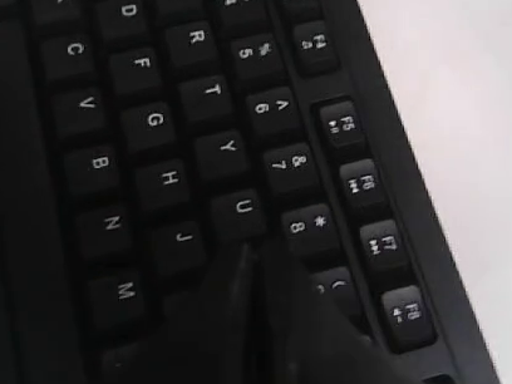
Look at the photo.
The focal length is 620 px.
Measured sideways from the fingers, the position of the space bar is six centimetres left.
The forward distance from the fingertips along the approach axis to the space bar is six centimetres.
